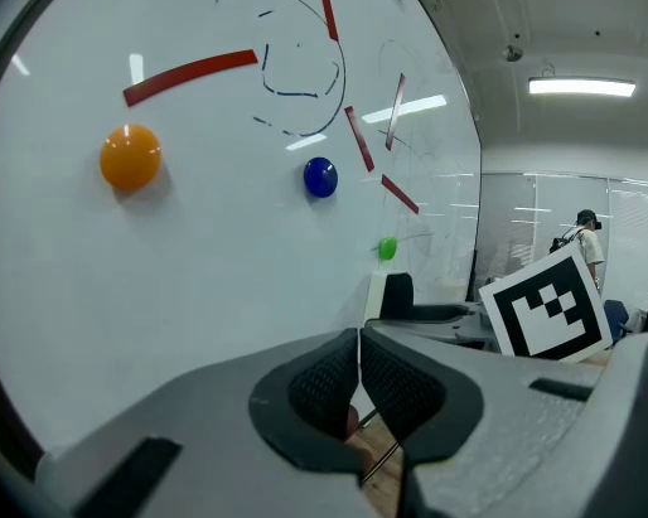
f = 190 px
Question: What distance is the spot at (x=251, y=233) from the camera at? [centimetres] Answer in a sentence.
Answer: The distance from the camera to the spot at (x=251, y=233) is 11.6 cm.

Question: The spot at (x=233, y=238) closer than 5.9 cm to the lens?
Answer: no

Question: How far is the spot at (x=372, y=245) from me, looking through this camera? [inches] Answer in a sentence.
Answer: The camera is separated from the spot at (x=372, y=245) by 7.7 in.

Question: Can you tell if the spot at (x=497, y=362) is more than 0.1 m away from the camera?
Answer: no

